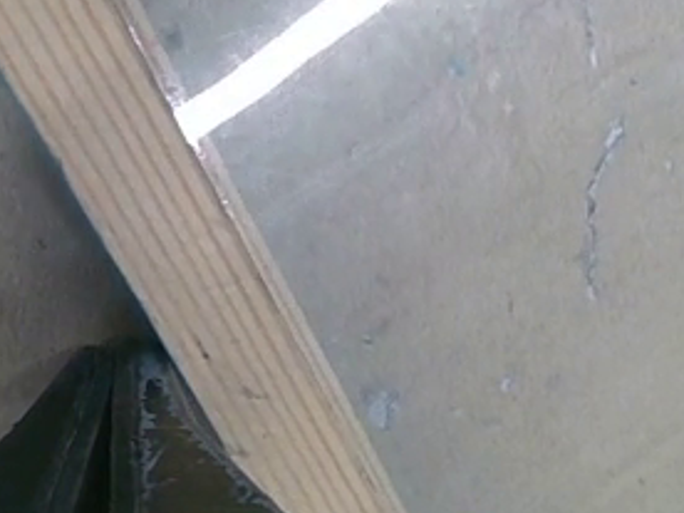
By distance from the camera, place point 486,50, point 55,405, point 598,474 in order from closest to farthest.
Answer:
point 55,405, point 486,50, point 598,474

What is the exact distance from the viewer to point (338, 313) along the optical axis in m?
0.163

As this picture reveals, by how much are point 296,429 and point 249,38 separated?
0.172 ft

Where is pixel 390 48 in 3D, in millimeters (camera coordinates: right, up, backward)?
(6, 29, -150)

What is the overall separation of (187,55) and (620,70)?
0.228ft

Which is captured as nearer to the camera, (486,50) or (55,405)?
(55,405)

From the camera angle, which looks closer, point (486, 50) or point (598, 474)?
point (486, 50)

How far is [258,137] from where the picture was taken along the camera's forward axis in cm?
14.6

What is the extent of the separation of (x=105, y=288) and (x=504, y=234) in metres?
0.063

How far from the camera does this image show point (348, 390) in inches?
6.65

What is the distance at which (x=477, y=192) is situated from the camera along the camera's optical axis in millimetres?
165

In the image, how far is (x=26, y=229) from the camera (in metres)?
0.136

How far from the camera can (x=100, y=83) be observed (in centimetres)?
11.6

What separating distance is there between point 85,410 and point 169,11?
0.172 ft

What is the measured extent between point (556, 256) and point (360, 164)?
4.0 centimetres

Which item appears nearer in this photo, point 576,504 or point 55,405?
point 55,405

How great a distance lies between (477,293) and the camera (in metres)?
0.173

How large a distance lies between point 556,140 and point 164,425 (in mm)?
85

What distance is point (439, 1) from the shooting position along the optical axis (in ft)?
0.493

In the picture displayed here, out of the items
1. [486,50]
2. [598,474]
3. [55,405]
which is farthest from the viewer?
[598,474]

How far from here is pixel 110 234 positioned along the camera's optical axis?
124 millimetres

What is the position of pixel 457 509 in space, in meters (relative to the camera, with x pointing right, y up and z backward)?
(0.018, -0.042, -0.188)

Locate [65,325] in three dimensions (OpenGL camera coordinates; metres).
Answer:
(-0.038, -0.010, -0.144)
